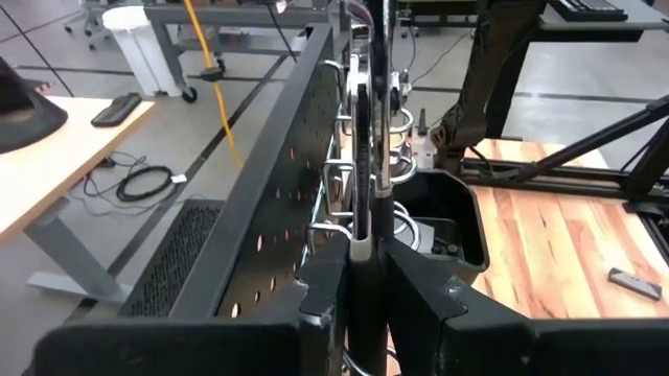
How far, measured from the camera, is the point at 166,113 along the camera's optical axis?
107.57 inches

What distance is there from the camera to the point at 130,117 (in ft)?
3.296

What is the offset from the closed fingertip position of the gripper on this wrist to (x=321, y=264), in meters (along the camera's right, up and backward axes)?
(-0.014, 0.002, 0.029)

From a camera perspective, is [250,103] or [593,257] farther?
[250,103]

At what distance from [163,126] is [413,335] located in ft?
9.449

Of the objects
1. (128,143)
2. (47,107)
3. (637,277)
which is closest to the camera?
(637,277)

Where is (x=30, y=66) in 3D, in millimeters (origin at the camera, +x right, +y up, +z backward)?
(-3091, 1268, -3382)

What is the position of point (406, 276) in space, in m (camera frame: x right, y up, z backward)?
(0.016, -0.019, -0.078)

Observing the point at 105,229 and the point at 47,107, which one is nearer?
the point at 47,107

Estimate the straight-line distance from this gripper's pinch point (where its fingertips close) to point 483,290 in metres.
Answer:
0.532

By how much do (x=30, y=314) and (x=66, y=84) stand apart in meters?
2.625

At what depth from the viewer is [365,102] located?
8.3cm

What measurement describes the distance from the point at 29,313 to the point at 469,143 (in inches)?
70.19

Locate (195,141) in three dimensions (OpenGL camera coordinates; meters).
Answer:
(-1.009, 0.360, -2.411)

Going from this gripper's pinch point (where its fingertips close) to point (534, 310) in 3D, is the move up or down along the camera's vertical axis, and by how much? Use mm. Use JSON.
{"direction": "down", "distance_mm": 170}

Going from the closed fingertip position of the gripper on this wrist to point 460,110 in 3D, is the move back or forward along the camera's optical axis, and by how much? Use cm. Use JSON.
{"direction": "forward", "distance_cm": 52.6}

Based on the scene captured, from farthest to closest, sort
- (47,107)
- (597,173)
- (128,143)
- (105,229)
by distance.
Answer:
(128,143) > (105,229) > (47,107) > (597,173)

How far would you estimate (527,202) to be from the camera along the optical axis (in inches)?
28.08

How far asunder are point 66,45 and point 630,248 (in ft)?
17.586

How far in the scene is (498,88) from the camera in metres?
1.221

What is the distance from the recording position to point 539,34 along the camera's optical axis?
1087 mm

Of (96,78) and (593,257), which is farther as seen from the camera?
(96,78)

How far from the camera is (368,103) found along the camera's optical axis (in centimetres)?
8.3

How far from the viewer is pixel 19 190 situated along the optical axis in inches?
30.20

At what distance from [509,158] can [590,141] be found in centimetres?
18.7

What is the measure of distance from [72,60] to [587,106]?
4.989 meters

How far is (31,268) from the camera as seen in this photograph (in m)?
1.540
